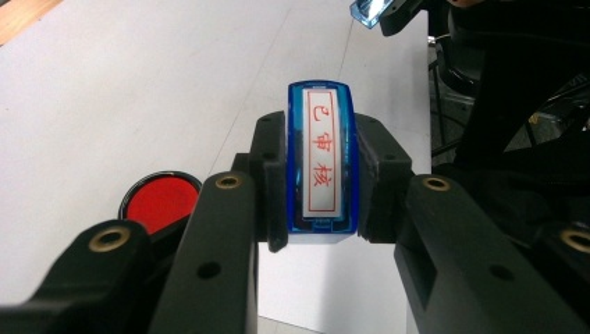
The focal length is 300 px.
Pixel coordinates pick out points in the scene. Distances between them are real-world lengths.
distance from the point at (206, 237) to the point at (93, 124) = 0.301 m
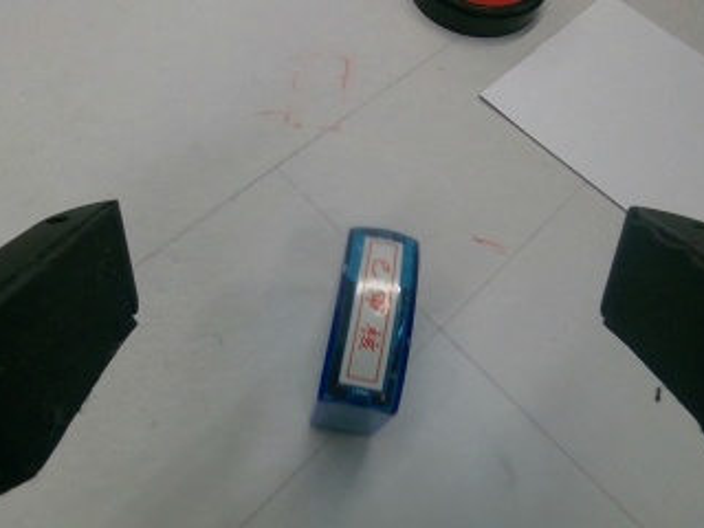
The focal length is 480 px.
distance from the point at (643, 152) to the point at (669, 249) = 0.167 m
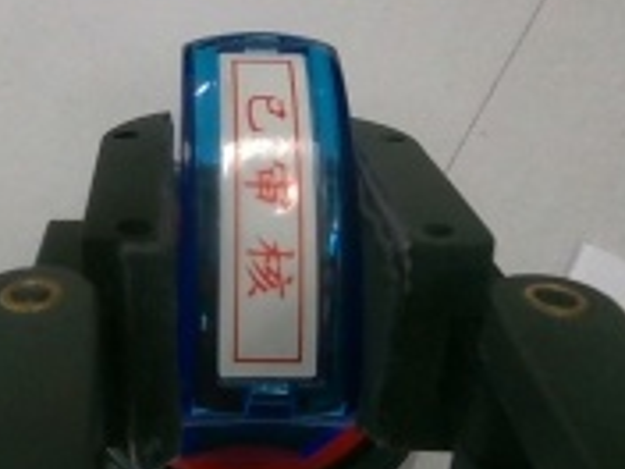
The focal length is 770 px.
distance from the point at (548, 261) to the point at (197, 442) = 0.086 m
